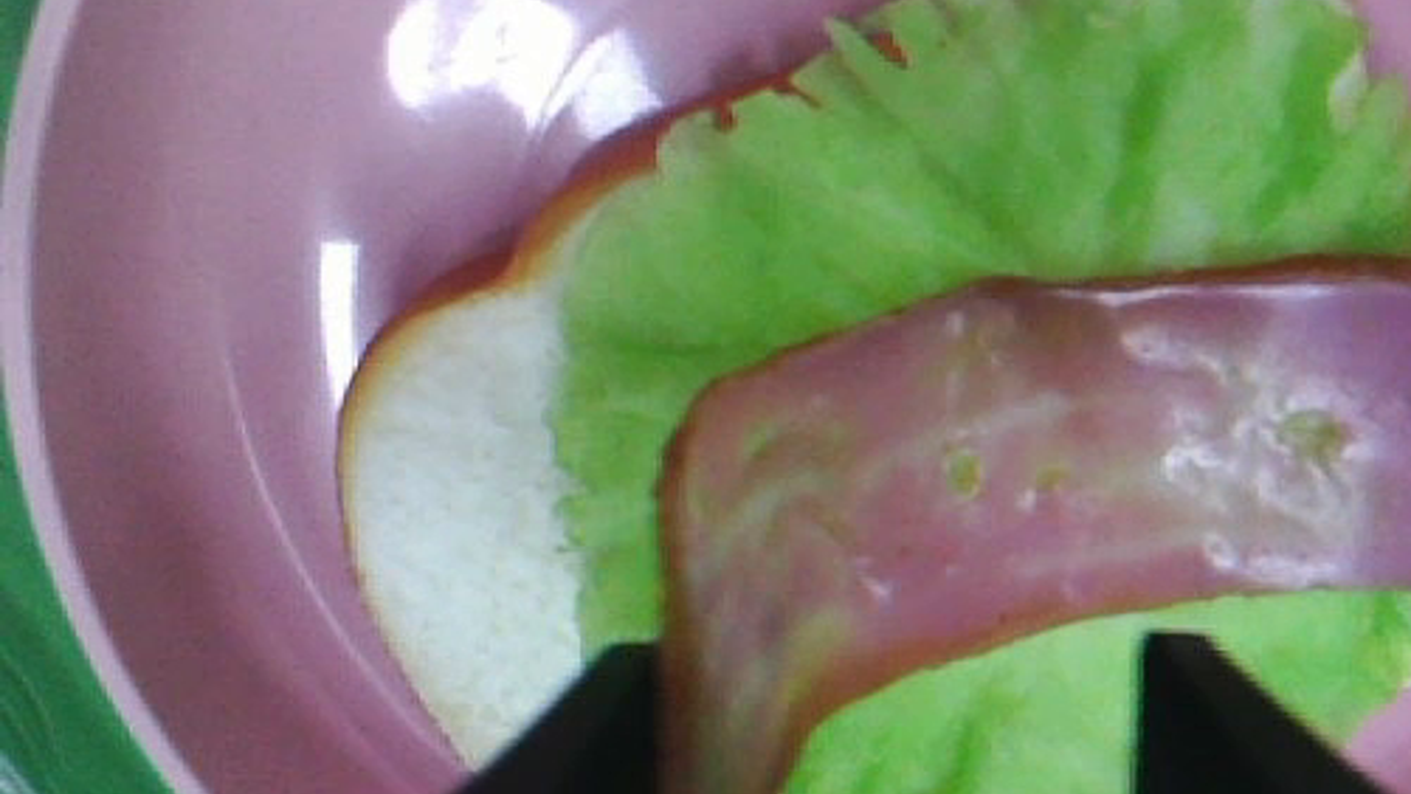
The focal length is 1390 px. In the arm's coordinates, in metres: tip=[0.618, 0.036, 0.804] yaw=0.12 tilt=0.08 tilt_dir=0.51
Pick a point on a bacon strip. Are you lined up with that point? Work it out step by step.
Bacon strip: at (978, 468)
Where the gripper would land: (879, 633)
Offset right in the image ≈ 0.011 m
Offset up in the image ≈ 0.013 m
Image right, in the arm's axes = (cos(yaw), sin(yaw)) = (cos(0.12), sin(0.12)) = (0.993, 0.120)
Image up, in the arm's axes = (-sin(yaw), cos(yaw)) = (-0.120, 0.993)
Move = offset right × image right + offset up × image up = 0.011 × (0.993, 0.120) + 0.013 × (-0.120, 0.993) = (0.009, 0.014) m
Goal = tip + move = (0.618, 0.036) + (0.009, 0.014) = (0.627, 0.050) m
Length of the move = √(0.009² + 0.014²) = 0.017 m
Lined up (within 0.02 m)? 0.017 < 0.02, so yes
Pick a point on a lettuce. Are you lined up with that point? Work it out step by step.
Lettuce: at (1122, 111)
Where the gripper would land: (879, 633)
Offset right in the image ≈ 0.028 m
Offset up in the image ≈ 0.047 m
Image right, in the arm's axes = (cos(yaw), sin(yaw)) = (cos(0.12), sin(0.12)) = (0.993, 0.120)
Image up, in the arm's axes = (-sin(yaw), cos(yaw)) = (-0.120, 0.993)
Move = offset right × image right + offset up × image up = 0.028 × (0.993, 0.120) + 0.047 × (-0.120, 0.993) = (0.022, 0.050) m
Goal = tip + move = (0.618, 0.036) + (0.022, 0.050) = (0.640, 0.086) m
Length of the move = √(0.022² + 0.050²) = 0.055 m
Lined up (within 0.02 m)? 0.055 ≥ 0.02, so no
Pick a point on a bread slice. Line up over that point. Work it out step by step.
Bread slice: at (454, 488)
Where the gripper would land: (879, 633)
Offset right in the image ≈ -0.046 m
Offset up in the image ≈ 0.004 m
Image right, in the arm's axes = (cos(yaw), sin(yaw)) = (cos(0.12), sin(0.12)) = (0.993, 0.120)
Image up, in the arm's axes = (-sin(yaw), cos(yaw)) = (-0.120, 0.993)
Move = offset right × image right + offset up × image up = -0.046 × (0.993, 0.120) + 0.004 × (-0.120, 0.993) = (-0.046, -0.002) m
Goal = tip + move = (0.618, 0.036) + (-0.046, -0.002) = (0.572, 0.034) m
Length of the move = √((-0.046)² + (-0.002)²) = 0.046 m
Lined up before the move (within 0.02 m)? 0.046 ≥ 0.02, so no
